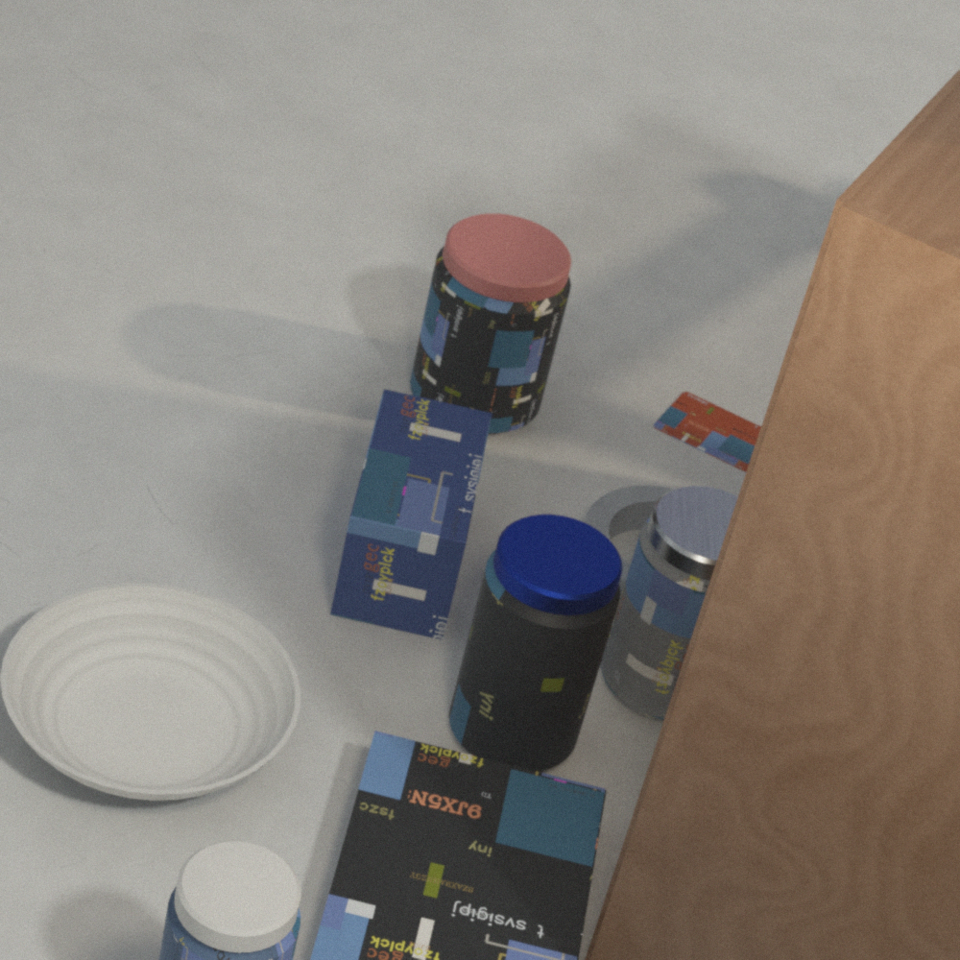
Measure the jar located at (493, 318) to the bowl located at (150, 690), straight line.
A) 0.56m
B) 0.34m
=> B) 0.34m
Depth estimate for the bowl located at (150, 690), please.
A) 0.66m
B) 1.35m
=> B) 1.35m
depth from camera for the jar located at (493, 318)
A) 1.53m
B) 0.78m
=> A) 1.53m
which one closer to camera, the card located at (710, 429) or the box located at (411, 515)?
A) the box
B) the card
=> A) the box
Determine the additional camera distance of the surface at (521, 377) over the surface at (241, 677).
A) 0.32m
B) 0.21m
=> B) 0.21m
